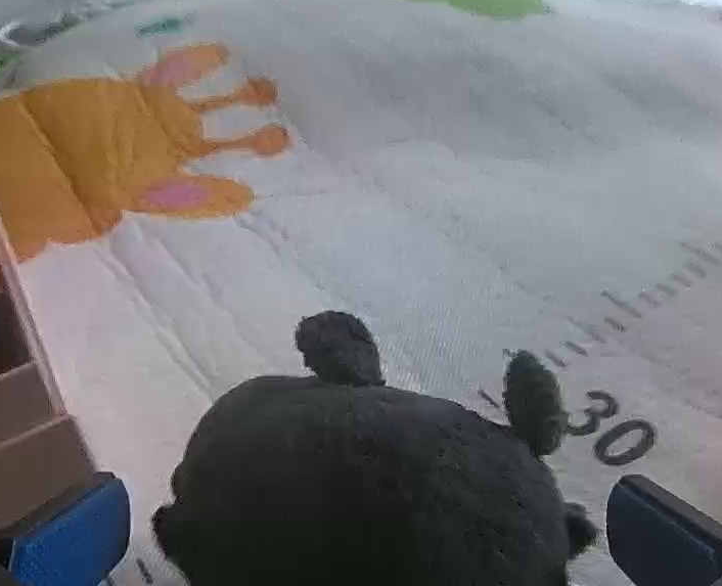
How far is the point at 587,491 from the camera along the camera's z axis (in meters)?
0.20

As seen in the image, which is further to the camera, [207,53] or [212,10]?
[212,10]

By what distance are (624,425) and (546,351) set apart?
0.04m

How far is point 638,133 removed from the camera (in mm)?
384

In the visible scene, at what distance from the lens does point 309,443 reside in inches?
4.88

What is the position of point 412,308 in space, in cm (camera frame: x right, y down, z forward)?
(1.9, 0.5, 27.8)

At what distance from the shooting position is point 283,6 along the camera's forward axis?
520 mm

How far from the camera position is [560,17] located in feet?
1.62

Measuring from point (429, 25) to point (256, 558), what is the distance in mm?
427

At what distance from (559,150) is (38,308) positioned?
0.26 m

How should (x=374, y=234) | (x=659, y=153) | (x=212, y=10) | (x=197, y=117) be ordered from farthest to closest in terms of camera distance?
(x=212, y=10), (x=197, y=117), (x=659, y=153), (x=374, y=234)

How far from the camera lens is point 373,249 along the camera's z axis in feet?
1.03

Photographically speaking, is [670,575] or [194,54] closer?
[670,575]

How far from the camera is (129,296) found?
0.987ft

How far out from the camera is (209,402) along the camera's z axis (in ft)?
0.80

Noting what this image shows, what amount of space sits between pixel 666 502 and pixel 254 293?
0.21 m

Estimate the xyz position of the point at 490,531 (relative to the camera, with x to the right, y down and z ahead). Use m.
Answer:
(0.020, 0.037, 0.116)

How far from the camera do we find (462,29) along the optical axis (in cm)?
47.7

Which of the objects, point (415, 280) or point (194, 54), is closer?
point (415, 280)

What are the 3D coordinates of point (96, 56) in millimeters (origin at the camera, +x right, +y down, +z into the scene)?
(-179, -160, 484)

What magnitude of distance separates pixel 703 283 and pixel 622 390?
7.1 centimetres

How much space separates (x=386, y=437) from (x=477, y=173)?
25.5cm

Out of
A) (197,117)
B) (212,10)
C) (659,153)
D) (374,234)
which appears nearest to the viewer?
(374,234)
